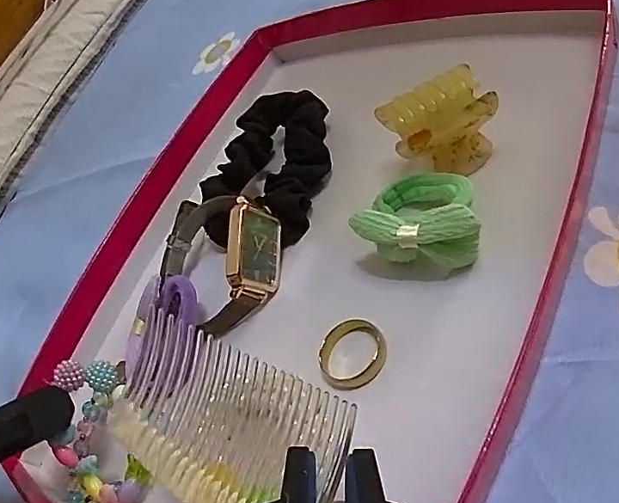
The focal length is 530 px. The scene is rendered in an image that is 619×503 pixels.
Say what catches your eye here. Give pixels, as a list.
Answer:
- clear comb [238, 416]

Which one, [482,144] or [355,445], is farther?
[482,144]

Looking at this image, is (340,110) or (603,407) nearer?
(603,407)

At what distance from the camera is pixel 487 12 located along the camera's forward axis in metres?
0.223

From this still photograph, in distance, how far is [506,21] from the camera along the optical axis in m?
0.218

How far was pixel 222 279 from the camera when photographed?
8.98 inches

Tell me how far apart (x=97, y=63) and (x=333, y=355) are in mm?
554

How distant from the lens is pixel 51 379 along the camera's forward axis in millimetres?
232

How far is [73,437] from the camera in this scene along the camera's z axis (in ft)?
0.611

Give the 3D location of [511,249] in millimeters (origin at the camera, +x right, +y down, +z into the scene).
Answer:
(64, -2, 160)

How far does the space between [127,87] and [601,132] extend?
415mm

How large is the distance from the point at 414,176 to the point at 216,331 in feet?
0.318

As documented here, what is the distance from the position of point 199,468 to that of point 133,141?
284 millimetres

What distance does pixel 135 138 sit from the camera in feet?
1.230

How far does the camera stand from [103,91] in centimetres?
49.7

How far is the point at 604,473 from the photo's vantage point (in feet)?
0.353

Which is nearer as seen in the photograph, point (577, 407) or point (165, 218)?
point (577, 407)

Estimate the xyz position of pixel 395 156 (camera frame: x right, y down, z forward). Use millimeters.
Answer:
(35, -40, 213)
